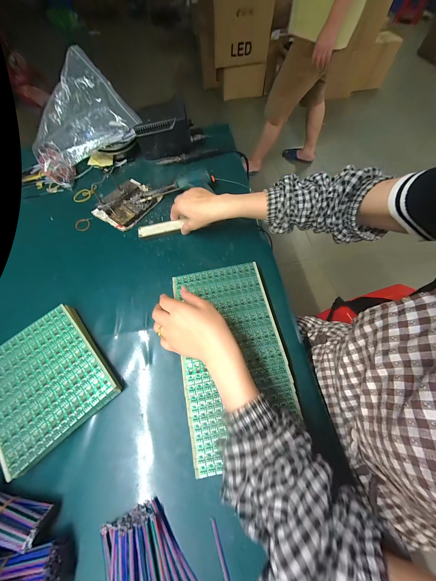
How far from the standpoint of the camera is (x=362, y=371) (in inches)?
10.08

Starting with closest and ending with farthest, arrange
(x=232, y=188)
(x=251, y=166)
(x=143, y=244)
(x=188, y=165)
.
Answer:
(x=143, y=244), (x=232, y=188), (x=188, y=165), (x=251, y=166)

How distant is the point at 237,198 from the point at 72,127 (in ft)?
1.754

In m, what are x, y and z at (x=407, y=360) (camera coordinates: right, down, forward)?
(0.186, 0.069, 0.196)

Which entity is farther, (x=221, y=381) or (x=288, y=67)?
(x=288, y=67)

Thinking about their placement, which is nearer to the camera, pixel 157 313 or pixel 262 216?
pixel 157 313

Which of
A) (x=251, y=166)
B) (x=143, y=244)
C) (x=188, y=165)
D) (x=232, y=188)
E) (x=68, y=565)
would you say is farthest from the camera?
(x=251, y=166)

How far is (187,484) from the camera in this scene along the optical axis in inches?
10.68

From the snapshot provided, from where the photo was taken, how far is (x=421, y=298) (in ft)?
0.646

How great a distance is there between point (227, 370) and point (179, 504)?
19.7 cm

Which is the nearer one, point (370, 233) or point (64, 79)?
point (370, 233)

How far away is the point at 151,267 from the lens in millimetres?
436

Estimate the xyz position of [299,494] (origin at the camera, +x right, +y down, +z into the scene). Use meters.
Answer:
(0.072, 0.181, 0.176)

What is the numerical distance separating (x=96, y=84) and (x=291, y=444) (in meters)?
0.819

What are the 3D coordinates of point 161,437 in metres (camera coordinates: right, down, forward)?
(-0.083, 0.219, 0.295)

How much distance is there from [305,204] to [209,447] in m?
0.411

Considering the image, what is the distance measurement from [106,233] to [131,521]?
509 millimetres

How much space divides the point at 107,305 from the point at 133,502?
0.991ft

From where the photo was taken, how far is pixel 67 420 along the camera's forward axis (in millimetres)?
288

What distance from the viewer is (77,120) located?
1.708 feet

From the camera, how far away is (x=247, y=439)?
0.202 meters

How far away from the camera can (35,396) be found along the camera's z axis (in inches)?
11.99

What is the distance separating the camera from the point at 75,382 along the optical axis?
31.2 centimetres
